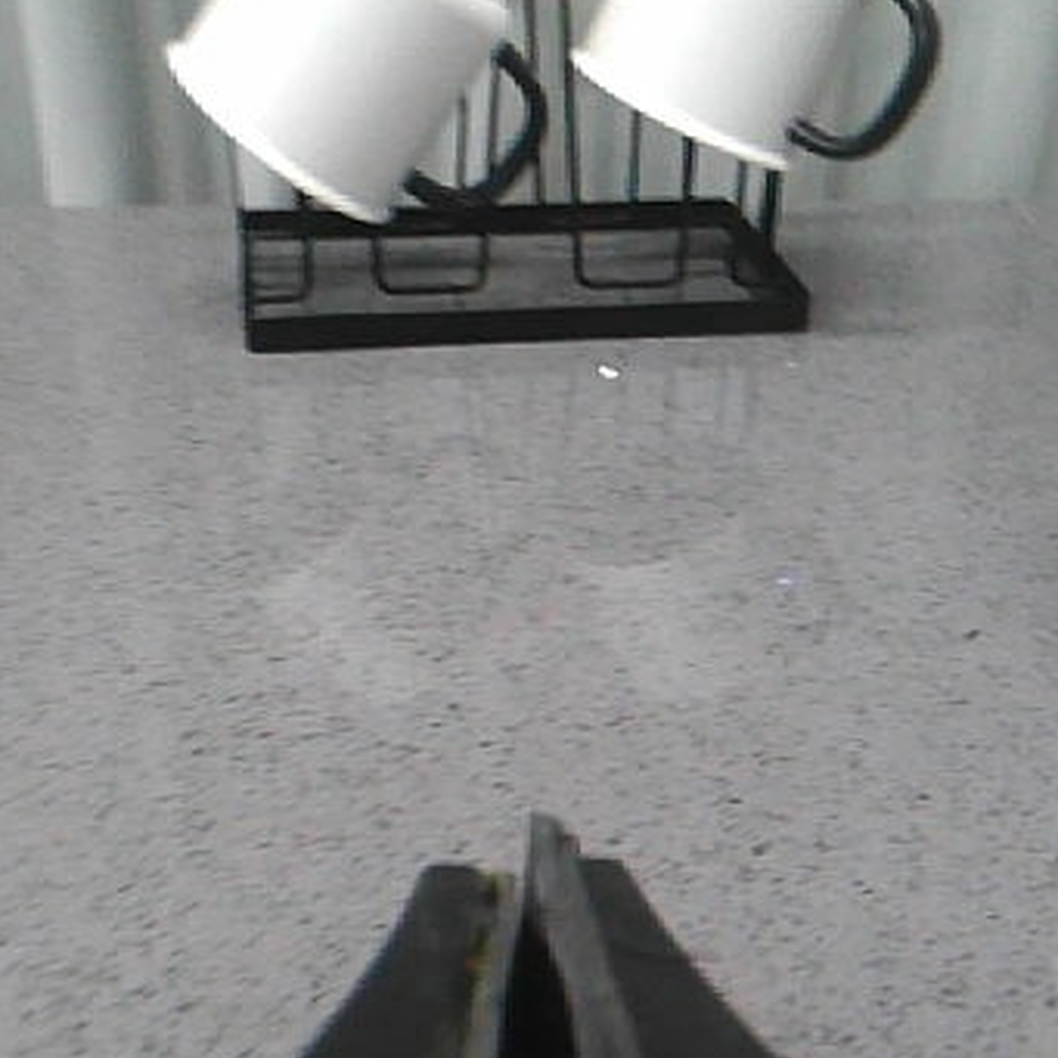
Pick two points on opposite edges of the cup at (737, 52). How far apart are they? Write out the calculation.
Real size ≈ 12.8 cm
Edges: (575, 52), (938, 52)
Size in pixels = 938 − 575 = 363 px
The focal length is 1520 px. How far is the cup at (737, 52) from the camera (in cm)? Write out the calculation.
Distance = focal length × real size ÷ size in pixels = 1520 × 12.8 ÷ 363 = 53.6 cm
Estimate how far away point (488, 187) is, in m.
0.573
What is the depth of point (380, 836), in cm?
35.0
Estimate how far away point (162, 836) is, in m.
0.350
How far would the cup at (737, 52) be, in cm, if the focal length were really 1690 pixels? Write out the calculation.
Distance = focal length × real size ÷ size in pixels = 1690 × 12.8 ÷ 363 = 59.6 cm
